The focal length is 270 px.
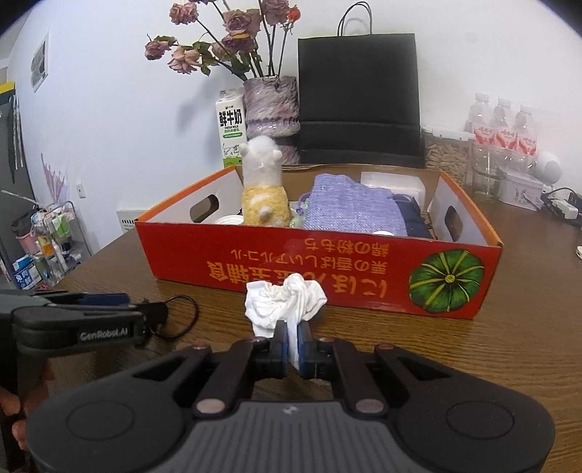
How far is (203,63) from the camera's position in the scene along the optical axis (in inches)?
18.29

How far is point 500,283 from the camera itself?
0.224 m

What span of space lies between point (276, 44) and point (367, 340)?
66.5cm

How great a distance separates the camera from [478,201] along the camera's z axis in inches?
16.71

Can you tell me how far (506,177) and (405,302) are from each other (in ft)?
1.474

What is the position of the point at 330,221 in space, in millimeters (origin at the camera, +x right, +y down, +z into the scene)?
(36, -38, 248)

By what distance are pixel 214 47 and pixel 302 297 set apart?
674mm

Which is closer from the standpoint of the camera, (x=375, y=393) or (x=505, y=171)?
(x=375, y=393)

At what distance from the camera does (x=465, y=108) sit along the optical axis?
46.1 centimetres

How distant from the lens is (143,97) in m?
0.743

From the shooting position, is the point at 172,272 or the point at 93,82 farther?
the point at 93,82

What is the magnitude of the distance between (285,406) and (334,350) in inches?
1.52

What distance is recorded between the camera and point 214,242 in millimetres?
218

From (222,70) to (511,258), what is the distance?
811 mm

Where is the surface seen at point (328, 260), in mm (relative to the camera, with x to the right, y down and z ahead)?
(27, -2, 195)

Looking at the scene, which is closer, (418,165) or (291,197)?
(291,197)

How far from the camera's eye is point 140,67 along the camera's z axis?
0.678m

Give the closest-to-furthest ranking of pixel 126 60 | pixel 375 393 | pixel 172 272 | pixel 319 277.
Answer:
pixel 375 393, pixel 319 277, pixel 172 272, pixel 126 60

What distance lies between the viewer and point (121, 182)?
1.011m

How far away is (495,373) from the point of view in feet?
0.464

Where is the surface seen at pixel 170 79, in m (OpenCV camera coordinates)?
(-0.400, -0.606, 0.677)

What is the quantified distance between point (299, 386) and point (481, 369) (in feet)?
0.431

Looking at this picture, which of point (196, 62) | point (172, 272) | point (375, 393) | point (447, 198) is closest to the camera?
point (375, 393)
